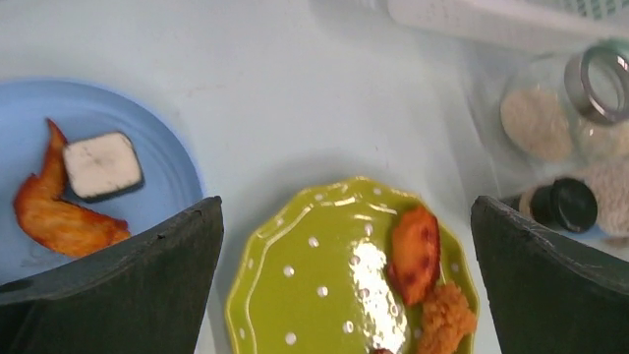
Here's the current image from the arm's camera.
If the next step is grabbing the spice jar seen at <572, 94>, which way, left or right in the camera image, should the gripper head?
right
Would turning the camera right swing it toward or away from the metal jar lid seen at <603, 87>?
toward
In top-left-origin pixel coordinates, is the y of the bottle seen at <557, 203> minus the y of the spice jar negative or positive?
positive
